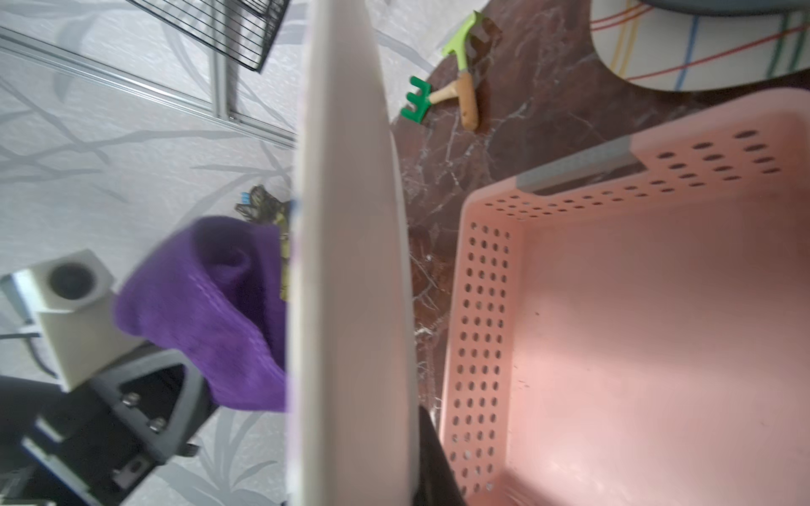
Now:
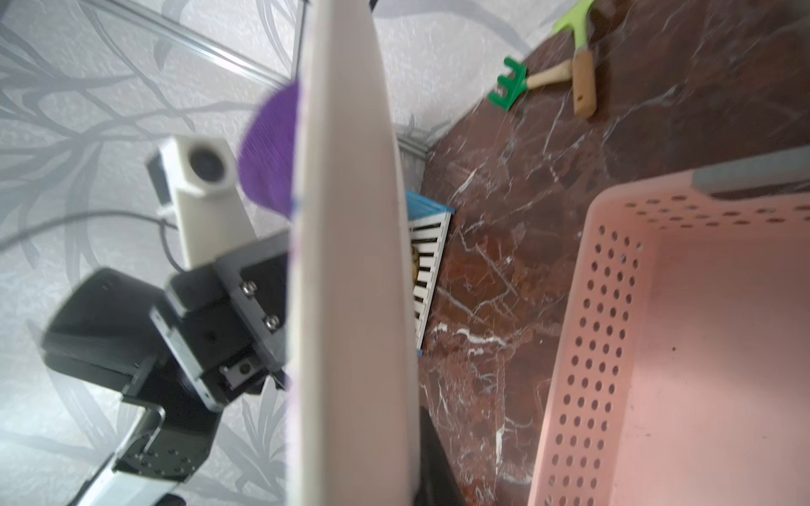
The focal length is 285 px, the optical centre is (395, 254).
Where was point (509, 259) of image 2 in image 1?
[429, 257]
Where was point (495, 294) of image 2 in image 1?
[421, 289]
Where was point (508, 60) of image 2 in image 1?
[413, 79]
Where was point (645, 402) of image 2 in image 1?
[522, 359]
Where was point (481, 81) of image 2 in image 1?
[397, 96]
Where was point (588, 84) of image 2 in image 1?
[470, 101]
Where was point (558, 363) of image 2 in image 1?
[450, 340]
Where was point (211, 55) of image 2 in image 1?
[121, 84]
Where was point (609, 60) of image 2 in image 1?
[486, 80]
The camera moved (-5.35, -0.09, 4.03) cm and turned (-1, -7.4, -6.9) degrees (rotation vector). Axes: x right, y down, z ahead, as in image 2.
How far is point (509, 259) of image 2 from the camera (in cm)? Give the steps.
Match in image 1: (429, 257)
Lens distortion: small
Corrected for the turn = (429, 257) rotated by (1, 7.4, 6.9) degrees = (467, 258)
Parallax in x = 467 - 509 = -42 px
Pixels from centre = 467 - 395 = 72 px
Depth = (focal length * move right - pixels from centre * move ahead) / parallax = (285 * (-5.35) - 72 * 4.03) / (-42) = (-1524.75 - 290.16) / (-42) = -1814.91 / (-42) = 43.2 cm
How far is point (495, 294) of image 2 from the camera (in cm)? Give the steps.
Match in image 1: (421, 289)
Lens distortion: small
Corrected for the turn = (421, 289) rotated by (1, 7.4, 6.9) degrees = (454, 290)
Parallax in x = 454 - 495 = -41 px
Pixels from centre = 454 - 395 = 59 px
Depth = (focal length * move right - pixels from centre * move ahead) / parallax = (285 * (-5.35) - 59 * 4.03) / (-41) = (-1524.75 - 237.77) / (-41) = -1762.52 / (-41) = 43.0 cm
